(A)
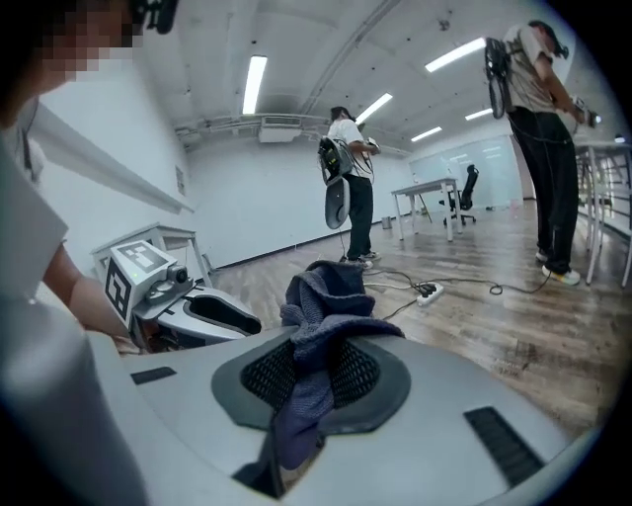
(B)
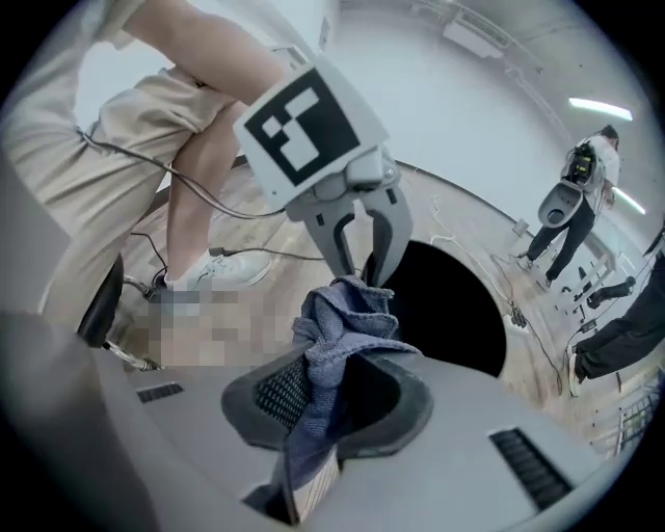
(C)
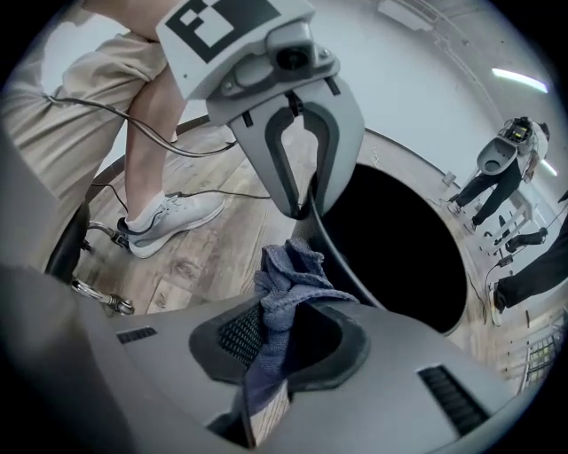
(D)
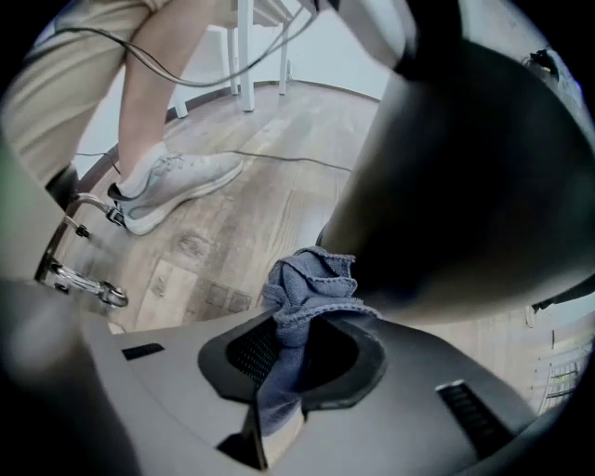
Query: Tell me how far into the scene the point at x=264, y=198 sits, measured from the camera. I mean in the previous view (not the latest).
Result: 0.47 metres.
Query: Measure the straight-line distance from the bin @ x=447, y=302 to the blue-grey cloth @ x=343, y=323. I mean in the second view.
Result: It's about 0.23 metres.
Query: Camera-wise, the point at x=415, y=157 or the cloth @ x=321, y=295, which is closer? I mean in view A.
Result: Closer: the cloth @ x=321, y=295
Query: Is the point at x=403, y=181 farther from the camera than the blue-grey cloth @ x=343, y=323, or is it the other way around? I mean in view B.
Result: That's the point at x=403, y=181.
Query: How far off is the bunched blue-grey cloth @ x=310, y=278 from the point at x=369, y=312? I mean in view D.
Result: Estimated: 0.05 metres.
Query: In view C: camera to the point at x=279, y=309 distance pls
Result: Roughly 0.07 metres from the viewpoint.
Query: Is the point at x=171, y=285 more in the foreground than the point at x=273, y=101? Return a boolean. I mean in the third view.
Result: false
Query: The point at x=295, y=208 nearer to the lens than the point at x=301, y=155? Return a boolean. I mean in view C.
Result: true
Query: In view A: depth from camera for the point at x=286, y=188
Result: 3.45 metres.
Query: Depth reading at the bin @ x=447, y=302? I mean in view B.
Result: It's about 0.23 metres away.
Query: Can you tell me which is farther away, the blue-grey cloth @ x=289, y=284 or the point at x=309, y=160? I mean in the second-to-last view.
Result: The more distant is the point at x=309, y=160.
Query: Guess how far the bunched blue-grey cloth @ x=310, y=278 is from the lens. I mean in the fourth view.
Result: Approximately 0.10 metres.
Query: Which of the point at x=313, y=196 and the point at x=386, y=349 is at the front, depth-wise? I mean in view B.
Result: The point at x=386, y=349 is nearer the lens.
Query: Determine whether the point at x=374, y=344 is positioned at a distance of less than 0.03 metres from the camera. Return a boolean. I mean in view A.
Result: false
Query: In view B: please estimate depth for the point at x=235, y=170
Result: Its depth is about 1.08 metres.
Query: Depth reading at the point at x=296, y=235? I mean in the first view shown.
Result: Depth: 3.74 metres.
